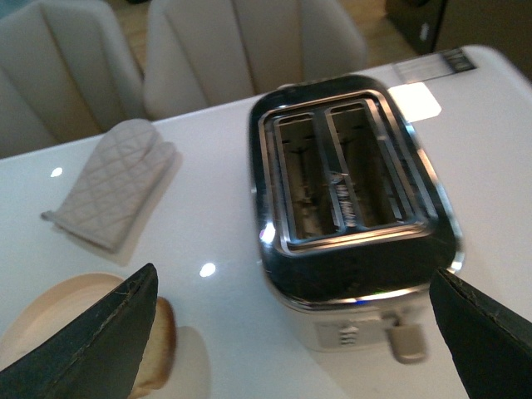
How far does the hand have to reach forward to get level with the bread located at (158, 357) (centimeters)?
The bread located at (158, 357) is 14.4 centimeters ahead.
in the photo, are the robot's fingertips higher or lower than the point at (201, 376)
The robot's fingertips are higher in the photo.
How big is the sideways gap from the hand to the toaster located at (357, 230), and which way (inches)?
Should be 2.4 inches right.
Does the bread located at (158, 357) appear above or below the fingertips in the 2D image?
The bread located at (158, 357) appears below the fingertips in the 2D image.
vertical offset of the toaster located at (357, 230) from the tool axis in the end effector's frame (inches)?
In gripper coordinates, the vertical correction needed to align with the toaster located at (357, 230) is 2.9 inches down.
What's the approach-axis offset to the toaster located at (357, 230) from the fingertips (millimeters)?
133 millimeters in the pointing direction.
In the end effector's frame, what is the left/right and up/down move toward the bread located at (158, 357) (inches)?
Aligning the claw with the bread located at (158, 357) in the gripper's own frame takes 4.8 inches left and 9.8 inches down.
